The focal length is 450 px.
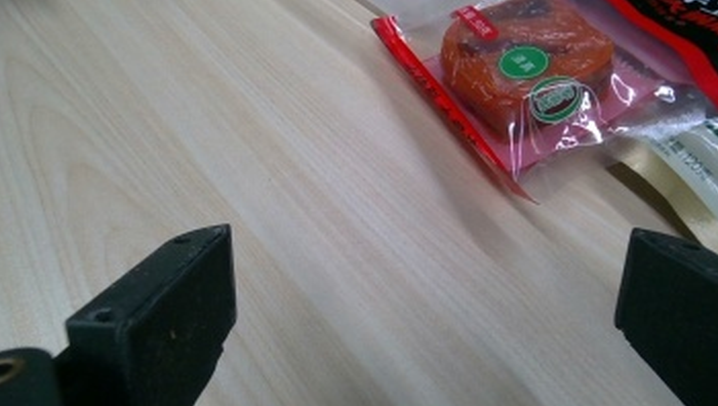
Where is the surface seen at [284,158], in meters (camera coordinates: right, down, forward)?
(-0.029, -0.017, 0.174)

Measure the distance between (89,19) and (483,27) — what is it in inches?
7.62

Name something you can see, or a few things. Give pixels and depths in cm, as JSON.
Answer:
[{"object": "red packet", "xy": [532, 76], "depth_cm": 16.0}]

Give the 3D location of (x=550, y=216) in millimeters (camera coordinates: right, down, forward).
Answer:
(68, 5, 154)

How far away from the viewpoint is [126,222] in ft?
0.53

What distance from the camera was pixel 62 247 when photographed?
15.7cm

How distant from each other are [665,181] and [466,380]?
9.7 centimetres

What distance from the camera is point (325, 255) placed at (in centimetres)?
15.0

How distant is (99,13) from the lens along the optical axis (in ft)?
0.77

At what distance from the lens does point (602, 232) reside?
5.90 inches

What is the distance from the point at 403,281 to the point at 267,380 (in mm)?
50

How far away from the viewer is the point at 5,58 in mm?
217

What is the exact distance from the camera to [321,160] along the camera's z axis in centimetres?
17.3

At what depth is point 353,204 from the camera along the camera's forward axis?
161mm

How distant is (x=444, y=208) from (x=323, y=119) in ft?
0.21

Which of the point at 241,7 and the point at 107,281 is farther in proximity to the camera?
the point at 241,7

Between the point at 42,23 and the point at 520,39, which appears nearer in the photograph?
the point at 520,39

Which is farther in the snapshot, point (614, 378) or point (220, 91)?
point (220, 91)
